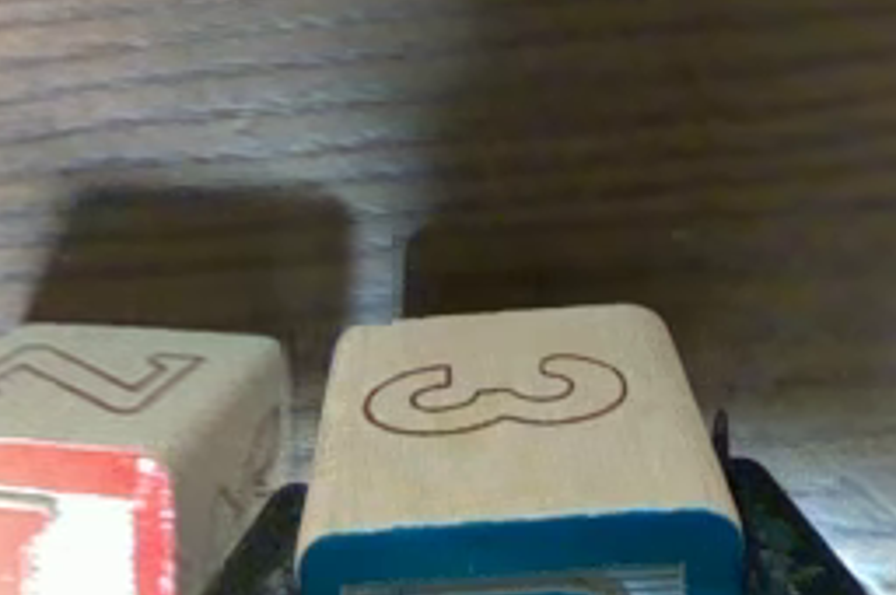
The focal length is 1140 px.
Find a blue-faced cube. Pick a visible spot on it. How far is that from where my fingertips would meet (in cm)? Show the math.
Where the fingertips would meet: at (491, 583), depth ≈ 9.5 cm
Blue-faced cube: at (523, 544), depth ≈ 7.3 cm
Ahead = object depth - fingertip depth = 7.3 - 9.5 = -2.2 cm
Right of the fingertips ≈ 0.2 cm
Down from the fingertips ≈ -1.1 cm
Distance = √(ahead² + right² + down²) = √((-2.2)² + 0.2² + (-1.1)²) = 2.5 cm
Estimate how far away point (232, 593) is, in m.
0.073
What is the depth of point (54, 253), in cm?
11.8
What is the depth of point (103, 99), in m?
0.115
